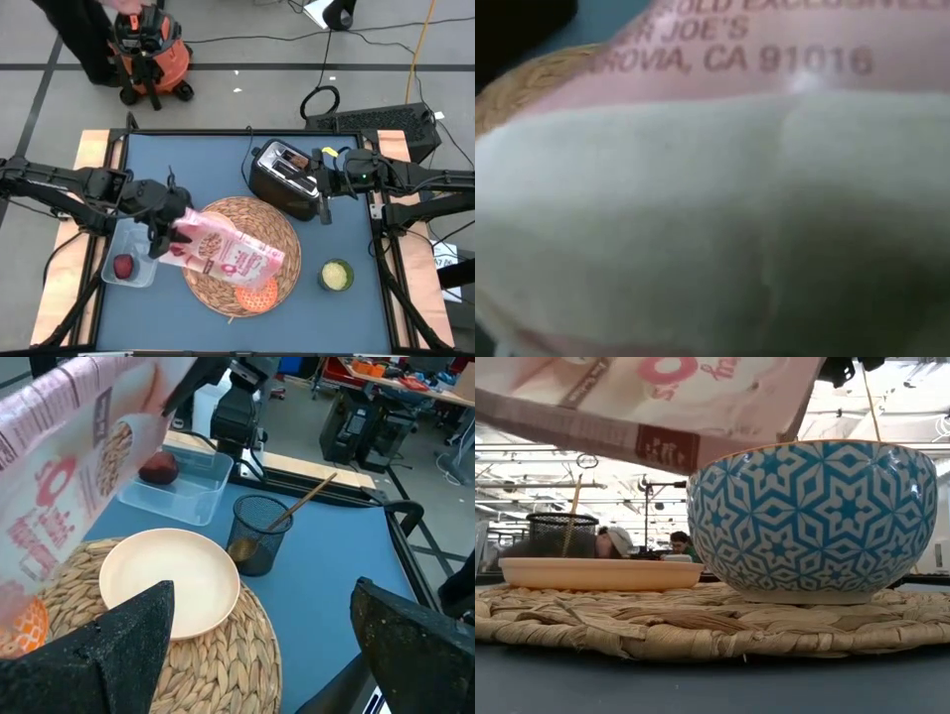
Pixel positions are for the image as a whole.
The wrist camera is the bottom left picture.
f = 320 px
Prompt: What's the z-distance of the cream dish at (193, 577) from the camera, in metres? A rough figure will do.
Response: Looks like 0.45 m.

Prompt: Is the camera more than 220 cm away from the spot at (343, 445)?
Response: Yes.

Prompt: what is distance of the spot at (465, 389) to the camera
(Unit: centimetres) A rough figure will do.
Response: The camera is 259 cm from the spot at (465, 389).

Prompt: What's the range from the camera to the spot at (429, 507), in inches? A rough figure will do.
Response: Maybe 100 in.

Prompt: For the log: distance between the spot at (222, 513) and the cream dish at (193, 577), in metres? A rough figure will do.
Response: Just about 0.18 m.

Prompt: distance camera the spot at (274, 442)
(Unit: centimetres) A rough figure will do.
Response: The depth is 286 cm.

